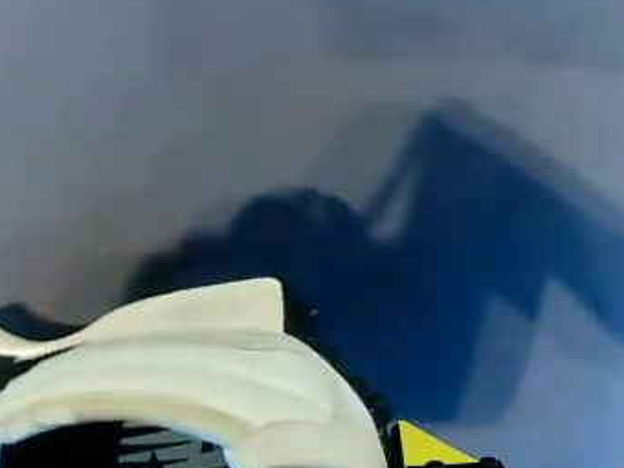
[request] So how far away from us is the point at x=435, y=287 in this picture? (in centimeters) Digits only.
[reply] 19.8
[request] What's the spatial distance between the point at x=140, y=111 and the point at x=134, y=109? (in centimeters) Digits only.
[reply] 0.4
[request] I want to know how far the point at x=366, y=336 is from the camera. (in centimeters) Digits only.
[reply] 19.1
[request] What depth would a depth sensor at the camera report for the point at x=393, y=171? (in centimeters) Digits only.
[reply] 20.0
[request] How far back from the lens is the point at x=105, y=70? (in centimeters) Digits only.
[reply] 18.4
